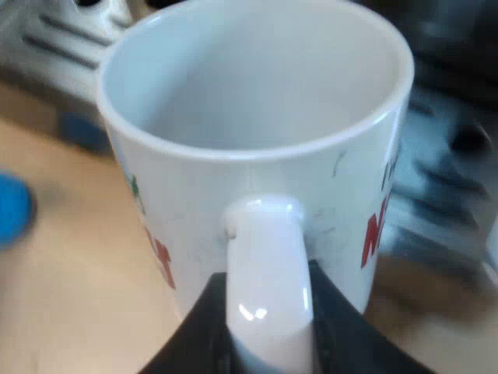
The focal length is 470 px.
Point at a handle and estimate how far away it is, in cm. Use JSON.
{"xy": [268, 288], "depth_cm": 9.2}
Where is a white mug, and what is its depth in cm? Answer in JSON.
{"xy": [253, 113], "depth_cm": 16.9}
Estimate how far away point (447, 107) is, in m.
0.235
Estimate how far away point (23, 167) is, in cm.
30.3
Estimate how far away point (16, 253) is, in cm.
28.1
